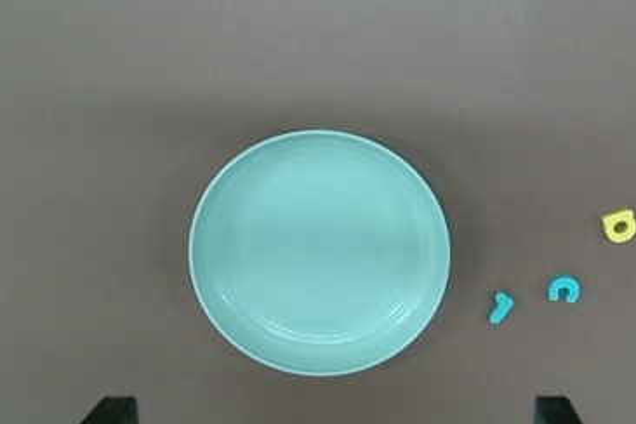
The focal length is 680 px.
Query: What would you say the width of the round mint-green plate is, in centimeters? Just the number.
Result: 19.7
Query: Estimate how far from the lens the round mint-green plate is. Answer in centimeters. Just the number.
Result: 53.1
